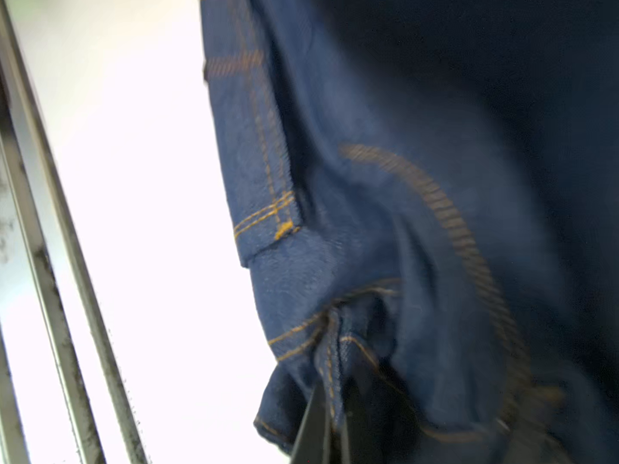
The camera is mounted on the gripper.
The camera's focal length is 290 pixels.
(1) What depth would a depth sensor at the camera report for the spot at pixel column 153, row 435? [millimeters] Roughly is fine.
Solution: 141 mm
(2) which is nearer, the spot at pixel column 292, row 216 or the spot at pixel column 71, row 75
Solution: the spot at pixel column 292, row 216
(3) Which one is closer up, the spot at pixel column 225, row 291 or the spot at pixel column 262, row 250?
Solution: the spot at pixel column 262, row 250
(4) Report the depth value at the spot at pixel column 54, row 339. [millimeters] Roughly is fine.
Solution: 158 mm
(5) i need the depth for the spot at pixel column 244, row 162
[millimeters] Roughly is fine.
Solution: 147 mm
